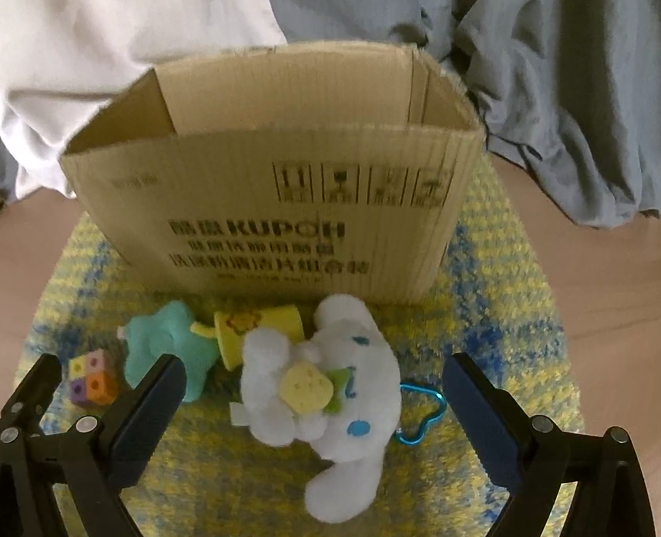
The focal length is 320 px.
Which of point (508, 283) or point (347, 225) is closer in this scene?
point (347, 225)

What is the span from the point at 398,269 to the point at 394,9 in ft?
0.991

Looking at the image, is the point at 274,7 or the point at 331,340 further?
the point at 274,7

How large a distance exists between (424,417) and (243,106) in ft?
0.943

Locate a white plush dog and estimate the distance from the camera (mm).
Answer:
(334, 401), 151 mm

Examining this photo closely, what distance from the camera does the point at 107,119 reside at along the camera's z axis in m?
0.169

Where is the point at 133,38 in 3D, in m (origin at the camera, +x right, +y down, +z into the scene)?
(-0.243, -0.292, 0.265)

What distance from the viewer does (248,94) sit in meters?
0.242

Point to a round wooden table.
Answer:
[619, 303]

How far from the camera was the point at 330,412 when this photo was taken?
0.149 m

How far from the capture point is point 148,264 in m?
0.211

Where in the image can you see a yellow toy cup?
(256, 328)

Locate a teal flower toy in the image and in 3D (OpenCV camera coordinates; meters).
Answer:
[163, 339], at (-0.118, 0.051, 0.200)

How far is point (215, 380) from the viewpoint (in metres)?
0.209

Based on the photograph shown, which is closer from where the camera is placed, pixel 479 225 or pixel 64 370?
pixel 64 370

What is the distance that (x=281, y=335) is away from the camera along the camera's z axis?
16.0 cm

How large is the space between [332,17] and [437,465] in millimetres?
462

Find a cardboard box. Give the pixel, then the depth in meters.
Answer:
(288,215), 0.163 meters

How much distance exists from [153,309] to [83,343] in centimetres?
8.2

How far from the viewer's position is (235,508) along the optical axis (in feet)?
0.509

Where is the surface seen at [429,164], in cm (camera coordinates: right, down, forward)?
(4.4, -4.5, 13.1)

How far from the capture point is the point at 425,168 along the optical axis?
0.434 feet
